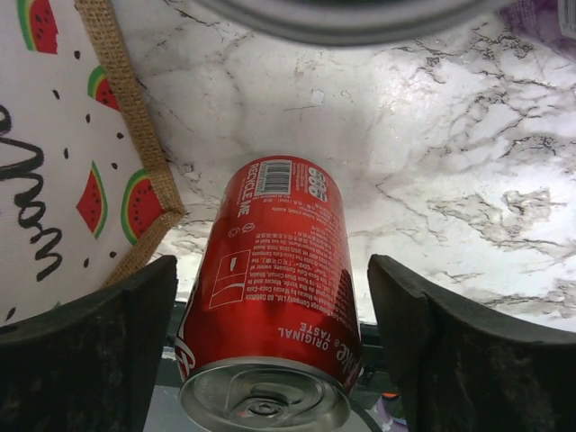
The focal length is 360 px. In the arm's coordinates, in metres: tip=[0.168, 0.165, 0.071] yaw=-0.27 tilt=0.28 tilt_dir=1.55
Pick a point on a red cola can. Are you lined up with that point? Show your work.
Red cola can: pixel (268, 346)
Spot straight below the gripper: (273, 261)
Error right in the image ≈ 0.003 m
Error up in the image ≈ 0.012 m, after correcting for the viewing angle (in raw pixels, the point is below the landing spot)
Image right, in the arm's axes = (cos(yaw), sin(yaw)) = (cos(-0.27), sin(-0.27)) = (0.964, -0.267)
Image up, in the arm's axes = (-sin(yaw), cos(yaw)) = (0.267, 0.964)
Move = error right × image right + error up × image up = 0.003 × (0.964, -0.267) + 0.012 × (0.267, 0.964) = (0.006, 0.011) m
New position = tip + move = (0.168, 0.165) + (0.006, 0.011) = (0.174, 0.176) m
Distance to move = √(0.006² + 0.011²) = 0.013 m
Lined up (within 0.02 m)? 0.013 < 0.02, so yes
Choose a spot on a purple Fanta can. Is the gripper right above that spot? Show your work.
Purple Fanta can: pixel (546, 22)
Spot straight below the gripper: (273, 261)
Error right in the image ≈ 0.107 m
Error up in the image ≈ 0.085 m
Image right, in the arm's axes = (cos(yaw), sin(yaw)) = (cos(-0.27), sin(-0.27)) = (0.964, -0.267)
Image up, in the arm's axes = (-sin(yaw), cos(yaw)) = (0.267, 0.964)
Move = error right × image right + error up × image up = 0.107 × (0.964, -0.267) + 0.085 × (0.267, 0.964) = (0.126, 0.053) m
New position = tip + move = (0.168, 0.165) + (0.126, 0.053) = (0.294, 0.218) m
Distance to move = √(0.126² + 0.053²) = 0.137 m
Lined up (within 0.02 m)? 0.137 ≥ 0.02, so no
